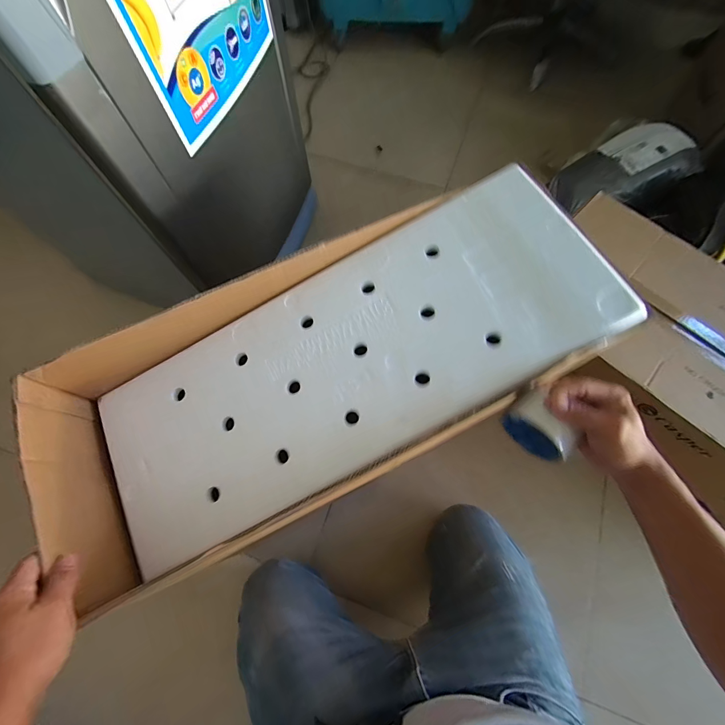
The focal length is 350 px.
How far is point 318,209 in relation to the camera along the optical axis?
1.119 metres

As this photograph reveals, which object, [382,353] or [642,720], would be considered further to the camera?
[642,720]

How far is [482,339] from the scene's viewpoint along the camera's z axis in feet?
1.501

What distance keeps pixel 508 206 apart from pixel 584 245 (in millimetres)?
115

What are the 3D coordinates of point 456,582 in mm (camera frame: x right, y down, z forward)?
(162, 379, 596)

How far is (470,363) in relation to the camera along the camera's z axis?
1.484 ft

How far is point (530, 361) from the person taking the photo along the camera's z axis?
1.450 feet

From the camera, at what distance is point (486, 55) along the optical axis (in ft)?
4.537

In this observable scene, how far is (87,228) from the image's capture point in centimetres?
94.0

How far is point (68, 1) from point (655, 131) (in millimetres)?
1116

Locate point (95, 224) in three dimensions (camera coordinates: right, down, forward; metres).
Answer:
(-0.725, -0.375, 0.939)

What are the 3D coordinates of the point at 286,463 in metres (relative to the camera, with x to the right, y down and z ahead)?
(-0.101, 0.134, 0.460)

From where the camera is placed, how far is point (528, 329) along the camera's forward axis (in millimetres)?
453

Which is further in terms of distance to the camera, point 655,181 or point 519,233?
point 655,181

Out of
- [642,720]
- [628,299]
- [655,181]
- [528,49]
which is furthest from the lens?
[528,49]

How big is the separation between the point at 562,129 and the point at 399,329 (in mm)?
1225

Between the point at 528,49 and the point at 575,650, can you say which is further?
the point at 528,49

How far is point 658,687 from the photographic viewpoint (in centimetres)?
65.8

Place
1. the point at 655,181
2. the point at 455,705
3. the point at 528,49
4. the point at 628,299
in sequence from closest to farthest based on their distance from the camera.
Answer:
the point at 455,705 < the point at 628,299 < the point at 655,181 < the point at 528,49

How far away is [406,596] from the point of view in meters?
0.721

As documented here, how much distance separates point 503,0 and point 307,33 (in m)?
0.769

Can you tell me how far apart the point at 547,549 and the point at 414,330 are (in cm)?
68.0

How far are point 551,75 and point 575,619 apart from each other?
164.5 cm
